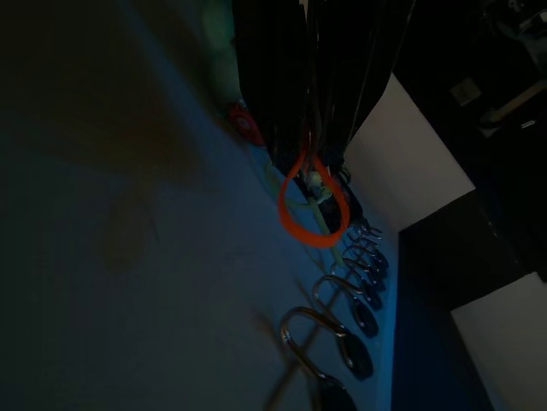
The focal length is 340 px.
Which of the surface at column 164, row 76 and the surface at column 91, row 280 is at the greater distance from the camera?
the surface at column 164, row 76
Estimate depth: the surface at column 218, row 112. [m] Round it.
0.17 m
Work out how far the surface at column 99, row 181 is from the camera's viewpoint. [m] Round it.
0.08 m
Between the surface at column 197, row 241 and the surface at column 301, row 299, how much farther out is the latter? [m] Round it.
0.04 m
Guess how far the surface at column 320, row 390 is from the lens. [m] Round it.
0.11 m
